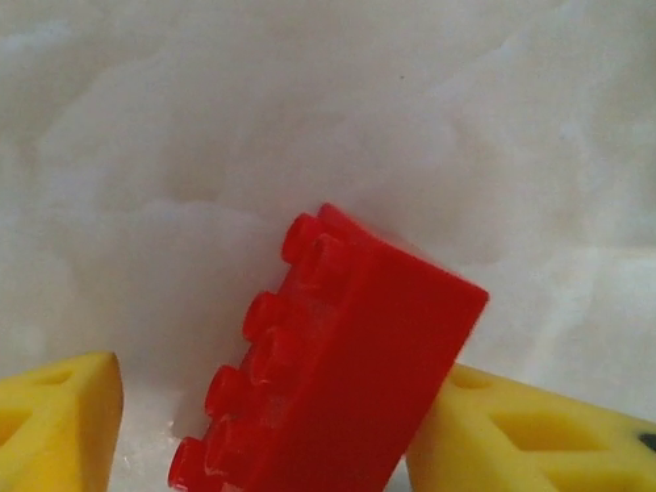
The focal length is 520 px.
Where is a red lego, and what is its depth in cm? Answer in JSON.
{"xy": [364, 328], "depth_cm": 7.0}
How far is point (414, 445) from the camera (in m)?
0.084
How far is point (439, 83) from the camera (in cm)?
9.9
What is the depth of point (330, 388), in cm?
7.1
